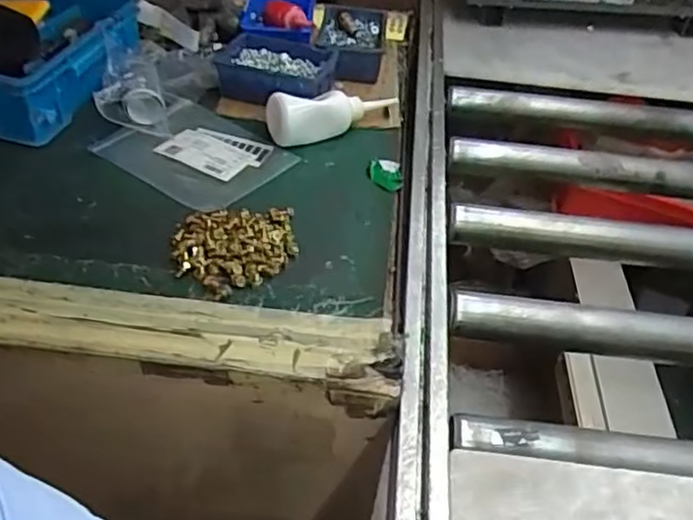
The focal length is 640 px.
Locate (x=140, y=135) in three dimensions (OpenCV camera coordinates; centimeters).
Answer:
(-25.0, -15.1, 78.1)

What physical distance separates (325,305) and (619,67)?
75.4 centimetres

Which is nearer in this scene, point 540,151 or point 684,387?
point 684,387

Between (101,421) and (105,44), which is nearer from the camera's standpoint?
(101,421)

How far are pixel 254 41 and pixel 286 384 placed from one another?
551mm

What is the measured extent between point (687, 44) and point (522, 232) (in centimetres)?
69.7

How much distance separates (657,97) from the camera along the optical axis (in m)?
1.049

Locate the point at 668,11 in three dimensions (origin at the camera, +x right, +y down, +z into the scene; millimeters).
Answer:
(587, -453, 1177)

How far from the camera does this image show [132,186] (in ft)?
2.341

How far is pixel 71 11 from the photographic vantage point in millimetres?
931

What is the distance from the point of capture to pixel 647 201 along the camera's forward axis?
102.8 cm

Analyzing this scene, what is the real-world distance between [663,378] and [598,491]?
33.3cm

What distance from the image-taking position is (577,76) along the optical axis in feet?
3.412

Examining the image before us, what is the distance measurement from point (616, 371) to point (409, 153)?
0.378 meters

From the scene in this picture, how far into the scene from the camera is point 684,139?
1044 mm

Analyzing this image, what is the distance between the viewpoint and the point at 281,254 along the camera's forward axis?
62.5cm

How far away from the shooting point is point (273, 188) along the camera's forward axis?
72.9 centimetres

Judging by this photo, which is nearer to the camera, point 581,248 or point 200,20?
point 581,248

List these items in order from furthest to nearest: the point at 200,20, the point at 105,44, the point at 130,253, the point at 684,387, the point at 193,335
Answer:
the point at 200,20 → the point at 105,44 → the point at 684,387 → the point at 130,253 → the point at 193,335

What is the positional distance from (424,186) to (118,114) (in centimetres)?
38.3

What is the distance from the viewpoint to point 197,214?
0.668 m

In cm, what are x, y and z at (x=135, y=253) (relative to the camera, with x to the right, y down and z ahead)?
(-20.7, -0.6, 63.3)

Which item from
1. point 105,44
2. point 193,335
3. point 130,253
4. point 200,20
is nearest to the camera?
point 193,335
